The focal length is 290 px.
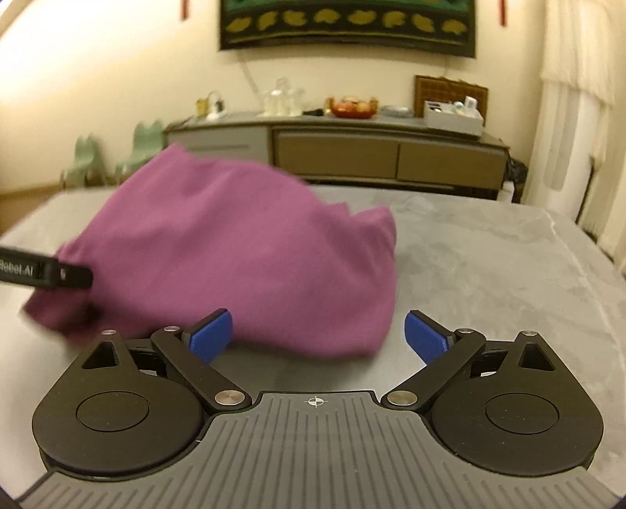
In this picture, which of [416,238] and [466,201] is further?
[466,201]

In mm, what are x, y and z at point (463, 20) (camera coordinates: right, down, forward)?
(748, -1188, 1034)

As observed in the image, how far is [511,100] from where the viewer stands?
4.248ft

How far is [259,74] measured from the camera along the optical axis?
144.9 cm

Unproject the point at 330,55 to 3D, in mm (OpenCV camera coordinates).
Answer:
(59, -1064, 1351)

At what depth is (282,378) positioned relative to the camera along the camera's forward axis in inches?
8.06

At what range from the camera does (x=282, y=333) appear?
0.635 ft

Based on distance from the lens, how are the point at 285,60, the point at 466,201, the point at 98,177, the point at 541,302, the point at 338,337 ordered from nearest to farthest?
1. the point at 338,337
2. the point at 541,302
3. the point at 466,201
4. the point at 285,60
5. the point at 98,177

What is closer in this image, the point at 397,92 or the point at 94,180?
the point at 397,92

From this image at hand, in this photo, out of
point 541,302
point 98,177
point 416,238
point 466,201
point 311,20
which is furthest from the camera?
point 98,177

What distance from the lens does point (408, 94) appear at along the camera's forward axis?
1.415 meters

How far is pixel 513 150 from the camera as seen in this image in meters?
1.454

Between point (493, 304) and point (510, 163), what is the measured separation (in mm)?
1494

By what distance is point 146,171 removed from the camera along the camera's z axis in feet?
0.796

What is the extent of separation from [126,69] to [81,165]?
79.9 centimetres

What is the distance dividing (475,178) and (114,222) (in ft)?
4.645

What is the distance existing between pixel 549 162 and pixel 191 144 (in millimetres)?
1902

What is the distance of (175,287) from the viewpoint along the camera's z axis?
0.196m

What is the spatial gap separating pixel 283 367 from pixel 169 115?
196.3 cm

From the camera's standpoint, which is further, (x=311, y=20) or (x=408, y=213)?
(x=311, y=20)

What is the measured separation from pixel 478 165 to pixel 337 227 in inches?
49.60

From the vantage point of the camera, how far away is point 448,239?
36.0 cm

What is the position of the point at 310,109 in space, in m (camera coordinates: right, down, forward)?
(-0.050, -0.766, 1.475)
